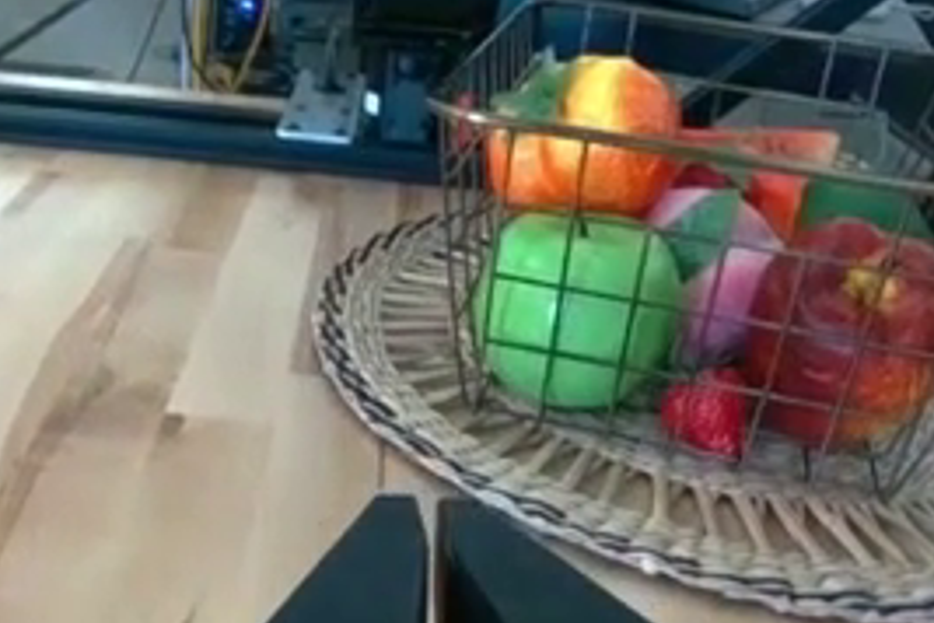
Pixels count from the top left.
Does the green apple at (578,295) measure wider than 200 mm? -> Nope
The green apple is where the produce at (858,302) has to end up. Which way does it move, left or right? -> Left
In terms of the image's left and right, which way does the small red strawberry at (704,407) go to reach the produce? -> Right
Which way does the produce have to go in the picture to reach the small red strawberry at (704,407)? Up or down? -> Down
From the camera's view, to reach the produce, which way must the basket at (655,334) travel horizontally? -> Right
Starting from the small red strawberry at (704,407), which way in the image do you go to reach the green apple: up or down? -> Up
